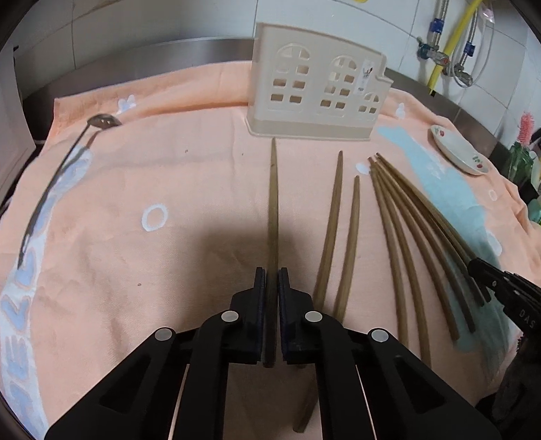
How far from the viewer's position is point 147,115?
0.845 feet

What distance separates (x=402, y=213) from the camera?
202 millimetres

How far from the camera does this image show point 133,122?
243 millimetres

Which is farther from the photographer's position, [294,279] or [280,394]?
[294,279]

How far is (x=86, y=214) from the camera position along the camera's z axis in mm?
141

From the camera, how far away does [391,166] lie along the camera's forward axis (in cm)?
25.3

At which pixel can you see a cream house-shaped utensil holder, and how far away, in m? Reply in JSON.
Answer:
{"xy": [315, 88], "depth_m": 0.213}

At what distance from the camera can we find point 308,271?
0.487ft

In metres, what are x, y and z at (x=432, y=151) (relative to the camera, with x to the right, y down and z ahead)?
(0.344, -0.145, 0.345)

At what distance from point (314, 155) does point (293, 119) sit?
0.174 feet

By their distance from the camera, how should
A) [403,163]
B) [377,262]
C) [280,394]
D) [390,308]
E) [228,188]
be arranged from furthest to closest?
[403,163] > [228,188] > [377,262] > [390,308] > [280,394]

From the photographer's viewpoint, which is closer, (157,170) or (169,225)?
(169,225)

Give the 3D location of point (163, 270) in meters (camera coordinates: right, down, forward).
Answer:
(-0.074, 0.035, 0.132)

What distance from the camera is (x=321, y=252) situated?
16.0 cm

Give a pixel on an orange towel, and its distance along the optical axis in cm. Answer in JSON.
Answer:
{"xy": [165, 162], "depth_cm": 19.8}

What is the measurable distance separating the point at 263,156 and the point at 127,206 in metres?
0.15

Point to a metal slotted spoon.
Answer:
[57,176]

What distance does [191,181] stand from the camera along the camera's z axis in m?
0.19

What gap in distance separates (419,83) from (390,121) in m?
0.15

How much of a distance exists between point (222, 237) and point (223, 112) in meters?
0.22

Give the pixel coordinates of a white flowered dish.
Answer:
[458,153]
